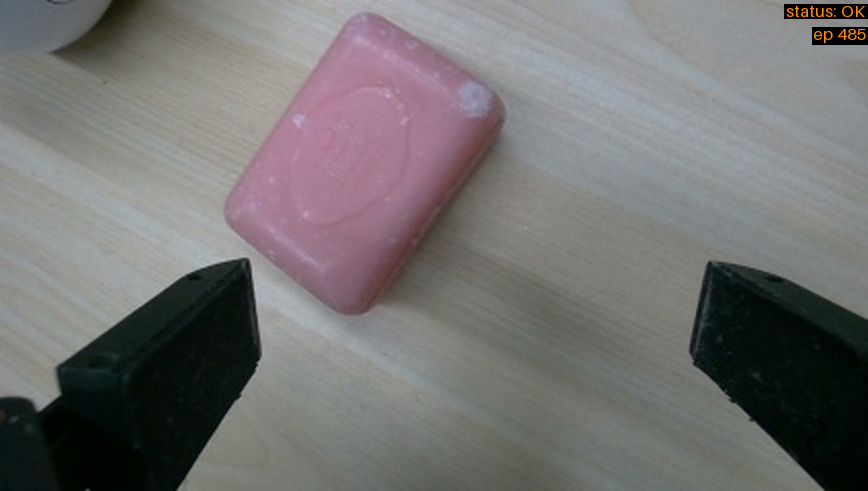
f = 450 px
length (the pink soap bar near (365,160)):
75 mm
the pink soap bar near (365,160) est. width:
52 mm
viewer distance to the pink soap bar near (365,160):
122 mm
